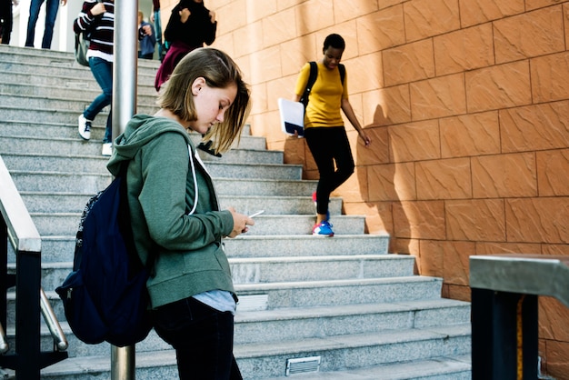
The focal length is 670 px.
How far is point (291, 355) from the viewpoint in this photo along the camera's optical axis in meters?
3.59

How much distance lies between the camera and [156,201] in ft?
5.26

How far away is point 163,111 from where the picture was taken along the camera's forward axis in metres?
1.81

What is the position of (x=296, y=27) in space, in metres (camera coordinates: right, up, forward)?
(0.12, 1.60, 6.57)

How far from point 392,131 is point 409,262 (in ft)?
3.57

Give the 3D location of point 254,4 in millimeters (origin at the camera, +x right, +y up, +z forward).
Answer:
(-329, 2006, 7211)

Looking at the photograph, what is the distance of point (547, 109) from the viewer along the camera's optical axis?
4.38 meters

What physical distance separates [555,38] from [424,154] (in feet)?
4.31

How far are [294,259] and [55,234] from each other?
1.59 meters

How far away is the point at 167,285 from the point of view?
1646 millimetres

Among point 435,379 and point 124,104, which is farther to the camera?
point 435,379

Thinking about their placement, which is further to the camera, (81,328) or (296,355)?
(296,355)

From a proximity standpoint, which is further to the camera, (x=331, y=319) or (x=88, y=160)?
(x=88, y=160)

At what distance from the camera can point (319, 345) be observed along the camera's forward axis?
3.74 metres

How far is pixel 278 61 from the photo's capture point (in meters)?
6.80

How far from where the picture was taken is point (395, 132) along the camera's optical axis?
17.9ft

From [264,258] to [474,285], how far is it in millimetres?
3611

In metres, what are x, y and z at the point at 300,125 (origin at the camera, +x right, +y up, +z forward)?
(0.13, 0.52, 5.39)

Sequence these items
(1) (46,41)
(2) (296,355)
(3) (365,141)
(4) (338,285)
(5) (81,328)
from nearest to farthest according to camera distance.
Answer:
(5) (81,328), (2) (296,355), (4) (338,285), (3) (365,141), (1) (46,41)

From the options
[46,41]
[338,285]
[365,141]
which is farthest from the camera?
[46,41]

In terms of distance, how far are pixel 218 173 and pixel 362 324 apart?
219cm

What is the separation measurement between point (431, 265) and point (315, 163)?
1388 millimetres

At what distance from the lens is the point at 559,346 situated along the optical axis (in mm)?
4191
